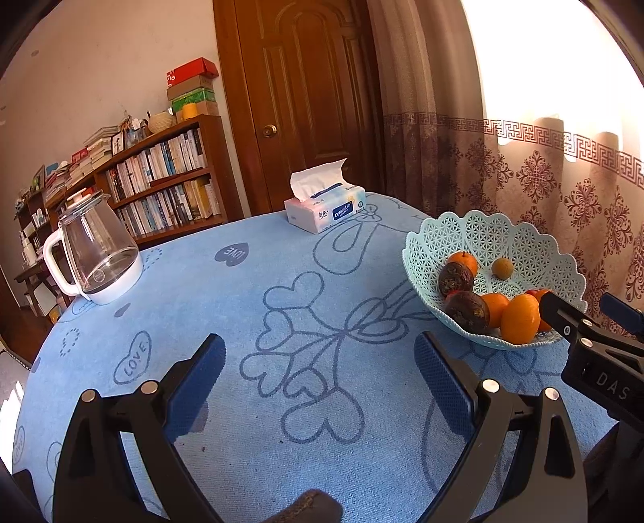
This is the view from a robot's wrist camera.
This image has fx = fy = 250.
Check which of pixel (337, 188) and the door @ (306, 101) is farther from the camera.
door @ (306, 101)
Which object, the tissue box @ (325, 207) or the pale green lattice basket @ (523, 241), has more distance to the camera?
tissue box
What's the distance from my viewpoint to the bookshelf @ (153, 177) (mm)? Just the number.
1070
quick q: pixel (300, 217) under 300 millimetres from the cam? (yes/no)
No.
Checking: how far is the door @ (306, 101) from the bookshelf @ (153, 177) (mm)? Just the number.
919
